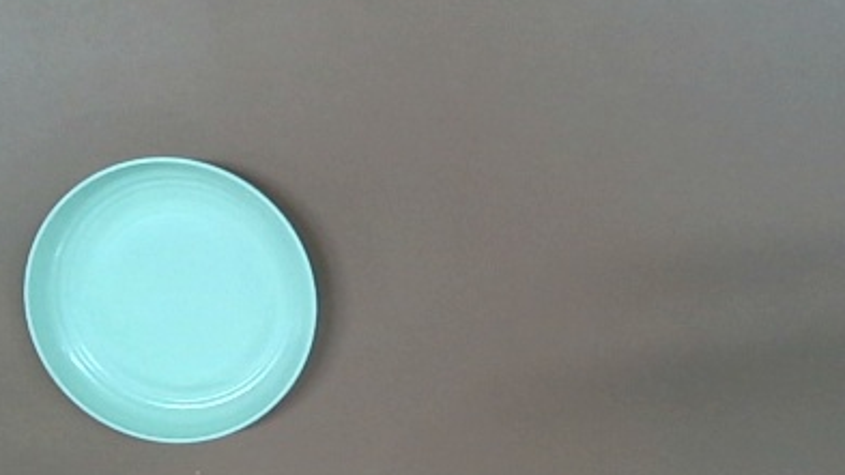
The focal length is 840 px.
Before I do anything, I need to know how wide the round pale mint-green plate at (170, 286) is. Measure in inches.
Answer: Something like 7.7 in.
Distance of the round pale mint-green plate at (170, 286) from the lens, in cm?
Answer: The depth is 57.8 cm.
